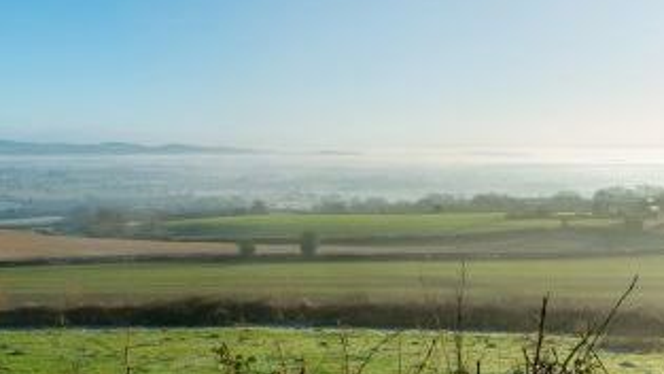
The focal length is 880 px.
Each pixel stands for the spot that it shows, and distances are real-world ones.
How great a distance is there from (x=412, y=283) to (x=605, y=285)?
40.7ft

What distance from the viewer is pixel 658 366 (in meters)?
29.4

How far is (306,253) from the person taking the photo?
77.7 metres

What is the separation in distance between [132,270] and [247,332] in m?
26.7

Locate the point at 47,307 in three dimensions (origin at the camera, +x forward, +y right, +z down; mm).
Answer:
(47491, -15579, 6556)

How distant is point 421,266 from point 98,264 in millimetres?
25255

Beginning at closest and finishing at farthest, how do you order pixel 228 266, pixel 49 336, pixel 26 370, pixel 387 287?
pixel 26 370 < pixel 49 336 < pixel 387 287 < pixel 228 266

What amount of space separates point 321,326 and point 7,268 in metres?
28.9

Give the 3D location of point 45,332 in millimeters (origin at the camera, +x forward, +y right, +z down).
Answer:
(41938, -13847, 7009)

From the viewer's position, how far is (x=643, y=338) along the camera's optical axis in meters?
38.1

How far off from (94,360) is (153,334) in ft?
31.3

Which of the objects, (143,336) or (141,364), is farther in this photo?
(143,336)

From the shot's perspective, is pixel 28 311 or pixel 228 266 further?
pixel 228 266

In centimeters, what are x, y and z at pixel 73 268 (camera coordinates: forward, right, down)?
(6610, -1974, 622)

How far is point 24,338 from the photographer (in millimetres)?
38458

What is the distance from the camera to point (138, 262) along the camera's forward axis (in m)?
70.7

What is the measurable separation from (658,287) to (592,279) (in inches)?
252

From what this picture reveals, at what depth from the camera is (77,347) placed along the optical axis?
115ft

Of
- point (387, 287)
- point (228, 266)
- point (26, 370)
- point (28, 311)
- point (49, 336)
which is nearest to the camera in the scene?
point (26, 370)

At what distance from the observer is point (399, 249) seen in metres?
80.5

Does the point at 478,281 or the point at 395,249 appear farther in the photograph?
the point at 395,249

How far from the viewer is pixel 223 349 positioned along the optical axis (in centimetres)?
682

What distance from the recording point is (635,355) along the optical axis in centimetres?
3301
